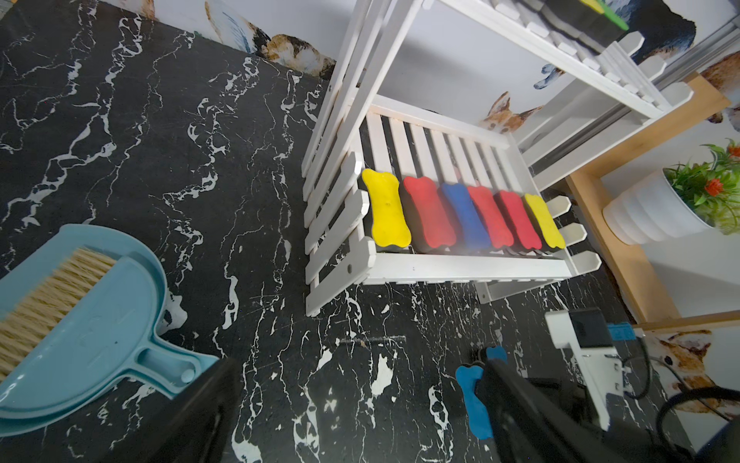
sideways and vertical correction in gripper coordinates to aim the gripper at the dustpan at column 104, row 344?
21.0cm left, then 8.8cm down

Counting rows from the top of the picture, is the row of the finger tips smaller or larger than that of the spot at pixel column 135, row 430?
smaller

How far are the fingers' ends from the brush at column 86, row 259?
29.1cm

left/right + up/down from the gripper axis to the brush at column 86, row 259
25.3cm left, then 4.4cm down

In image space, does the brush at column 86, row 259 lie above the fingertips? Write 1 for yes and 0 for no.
1

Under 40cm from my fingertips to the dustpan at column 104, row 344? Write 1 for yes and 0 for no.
1

